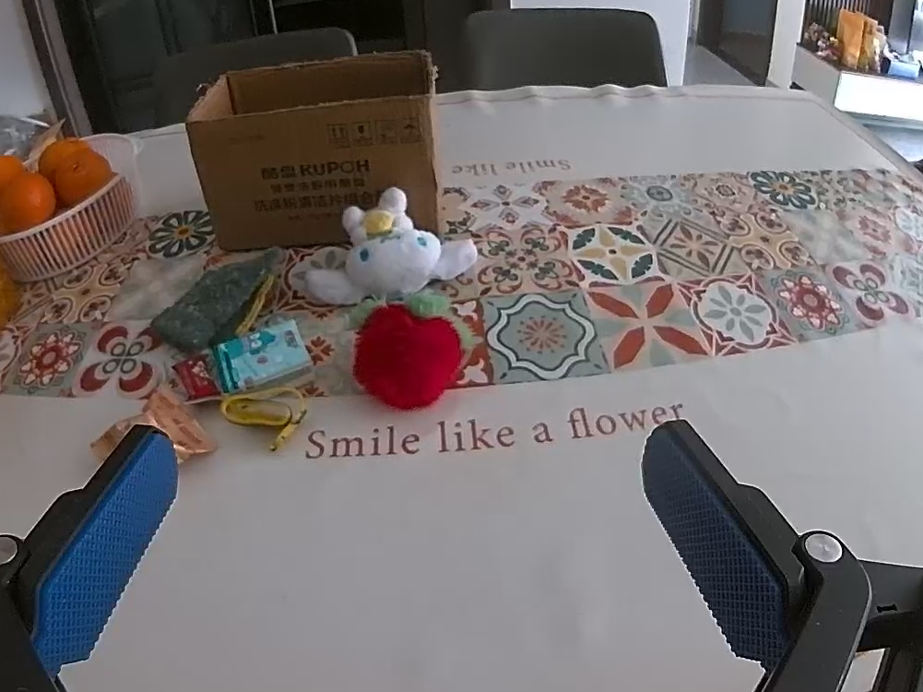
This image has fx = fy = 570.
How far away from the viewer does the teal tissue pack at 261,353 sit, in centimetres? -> 42.2 centimetres.
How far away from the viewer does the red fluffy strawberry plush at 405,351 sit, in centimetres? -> 38.7 centimetres.
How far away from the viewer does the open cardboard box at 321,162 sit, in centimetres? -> 50.9 centimetres.
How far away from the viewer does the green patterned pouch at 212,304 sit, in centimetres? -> 47.3 centimetres.
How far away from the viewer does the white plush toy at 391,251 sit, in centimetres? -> 47.5 centimetres.
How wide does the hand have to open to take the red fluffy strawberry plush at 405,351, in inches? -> 3.1 inches.
